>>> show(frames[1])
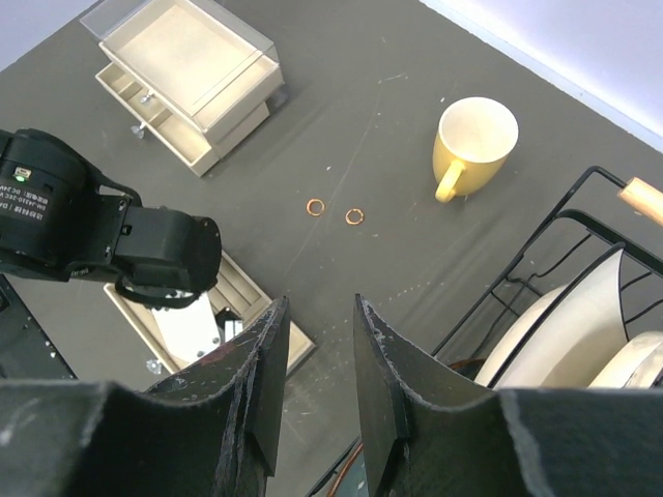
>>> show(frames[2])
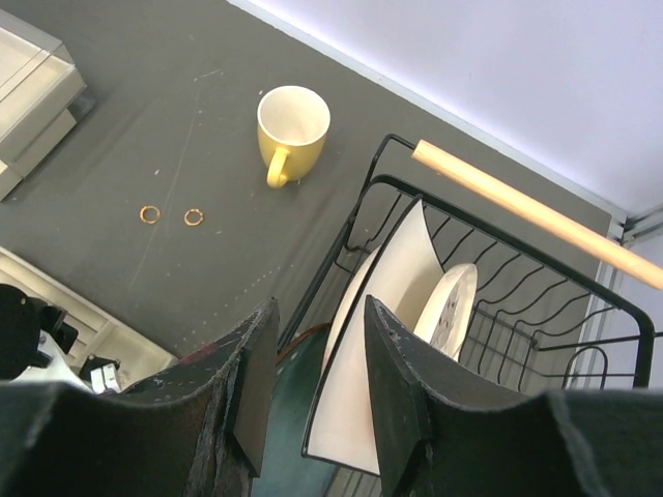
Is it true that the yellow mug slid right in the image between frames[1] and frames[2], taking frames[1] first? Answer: no
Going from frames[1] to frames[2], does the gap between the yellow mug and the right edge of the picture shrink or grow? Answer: grow
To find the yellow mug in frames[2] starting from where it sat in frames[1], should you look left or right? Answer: left
